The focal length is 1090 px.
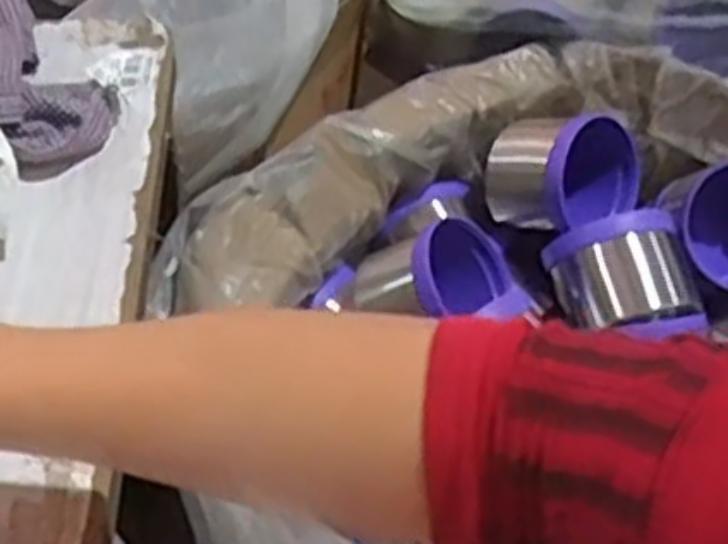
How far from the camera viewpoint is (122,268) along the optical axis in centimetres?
59.5

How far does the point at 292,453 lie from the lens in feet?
1.168

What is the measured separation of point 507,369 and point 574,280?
54.8 cm

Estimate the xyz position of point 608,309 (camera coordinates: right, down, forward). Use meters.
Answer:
(0.186, 0.028, 0.850)

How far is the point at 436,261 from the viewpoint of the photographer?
0.820 metres

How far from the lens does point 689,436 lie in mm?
293

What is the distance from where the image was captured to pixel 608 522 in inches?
12.01

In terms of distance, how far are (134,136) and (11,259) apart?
118 millimetres

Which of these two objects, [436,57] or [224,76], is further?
[436,57]

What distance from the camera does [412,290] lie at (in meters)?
0.814

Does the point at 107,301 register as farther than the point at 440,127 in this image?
No

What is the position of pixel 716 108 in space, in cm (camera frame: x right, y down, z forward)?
(28.6, -13.3, 90.8)

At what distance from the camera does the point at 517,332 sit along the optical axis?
0.339 metres

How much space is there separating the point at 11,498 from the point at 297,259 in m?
0.364

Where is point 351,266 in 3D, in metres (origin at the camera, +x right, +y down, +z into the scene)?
(-0.011, -0.005, 0.925)

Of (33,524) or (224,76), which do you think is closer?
(33,524)

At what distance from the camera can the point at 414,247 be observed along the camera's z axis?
0.826 m

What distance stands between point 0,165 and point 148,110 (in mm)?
127

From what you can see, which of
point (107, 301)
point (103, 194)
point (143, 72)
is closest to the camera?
point (107, 301)

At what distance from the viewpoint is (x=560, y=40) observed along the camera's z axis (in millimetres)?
946

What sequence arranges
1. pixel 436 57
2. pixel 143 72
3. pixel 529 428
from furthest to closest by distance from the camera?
1. pixel 436 57
2. pixel 143 72
3. pixel 529 428

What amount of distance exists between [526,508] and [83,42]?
0.536 m
